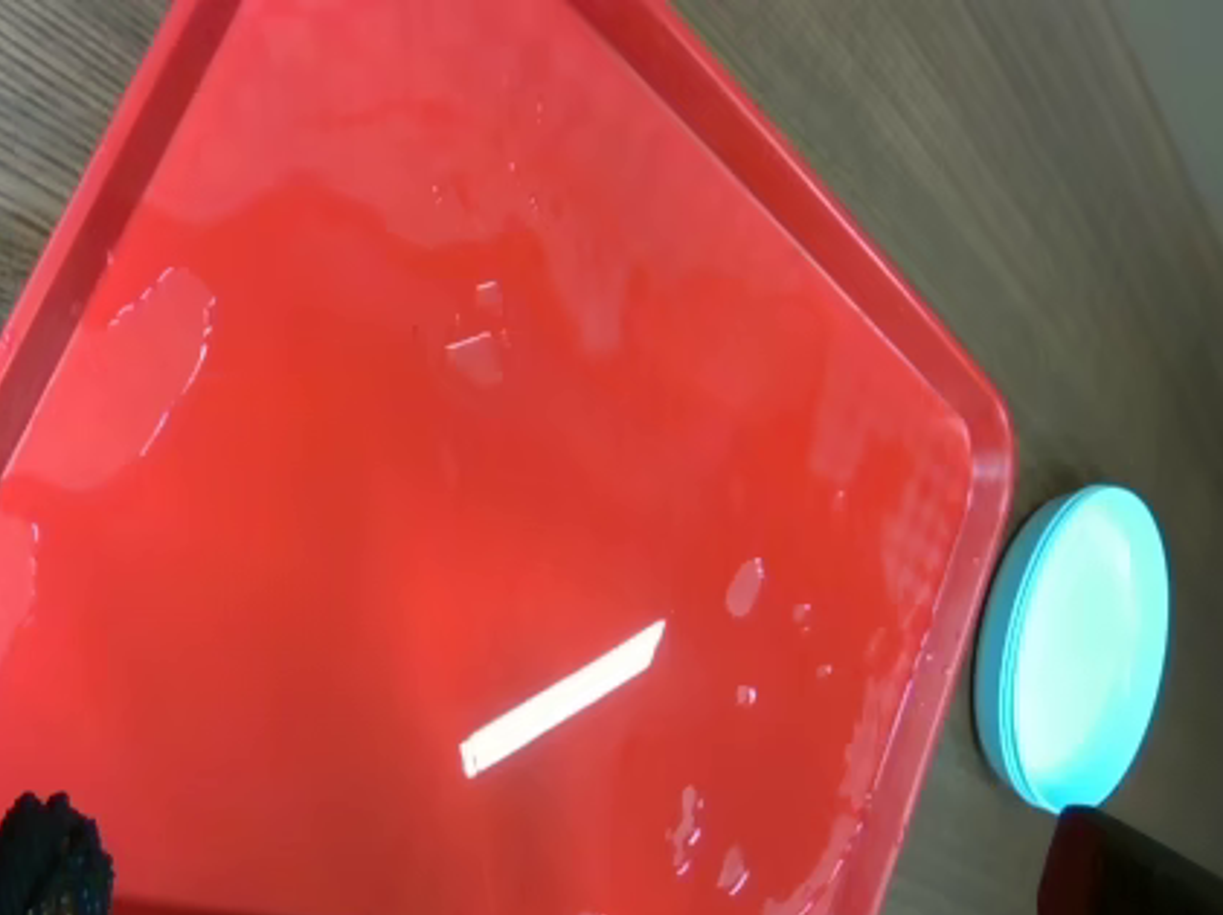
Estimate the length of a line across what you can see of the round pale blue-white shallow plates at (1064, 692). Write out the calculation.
True size: about 18.3 cm
Opposite edges: (1045, 808), (1099, 484)
Apparent size = sqrt((1099 - 1045)^2 + (808 - 484)^2) = 328 px
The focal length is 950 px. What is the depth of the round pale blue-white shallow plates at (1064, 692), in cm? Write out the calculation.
Distance = focal length * true size / apparent size = 950 * 18.3 / 328 = 53.0 cm
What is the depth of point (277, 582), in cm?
24.2
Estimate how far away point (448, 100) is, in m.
0.255
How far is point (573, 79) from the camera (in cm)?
28.0
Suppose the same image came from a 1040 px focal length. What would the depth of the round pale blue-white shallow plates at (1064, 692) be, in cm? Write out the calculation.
Distance = focal length * true size / apparent size = 1040 * 18.3 / 328 = 58.0 cm
